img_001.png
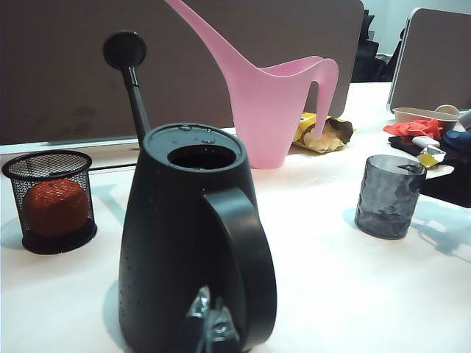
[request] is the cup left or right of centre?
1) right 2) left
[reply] 1
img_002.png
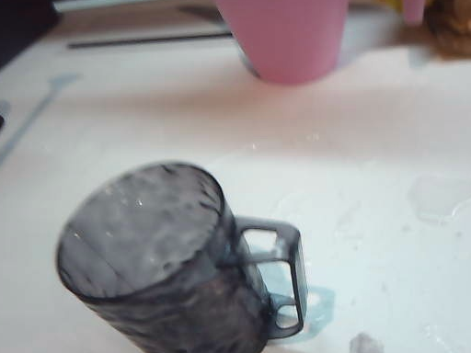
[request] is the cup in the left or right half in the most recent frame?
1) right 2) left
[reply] 2
